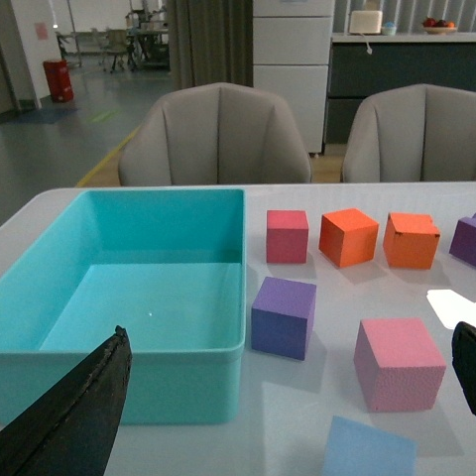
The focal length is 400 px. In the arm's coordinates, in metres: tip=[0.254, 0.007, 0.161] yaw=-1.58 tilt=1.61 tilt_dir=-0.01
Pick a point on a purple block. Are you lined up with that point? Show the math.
Purple block: pixel (283, 307)
Spot straight below the gripper: below the image
Offset right in the image ~ 0.037 m
Offset up in the image ~ 0.245 m
Image right, in the arm's axes = (cos(yaw), sin(yaw)) = (cos(-1.58), sin(-1.58)) = (-0.009, -1.000)
Image up, in the arm's axes = (-sin(yaw), cos(yaw)) = (1.000, -0.009)
Move = offset right * image right + offset up * image up = 0.037 * (-0.009, -1.000) + 0.245 * (1.000, -0.009) = (0.245, -0.039) m
Goal = tip + move = (0.254, 0.007) + (0.245, -0.039) = (0.499, -0.032) m
Distance to move = sqrt(0.245**2 + (-0.039)**2) = 0.248 m
Lined up (within 0.02 m)? 0.248 >= 0.02, so no
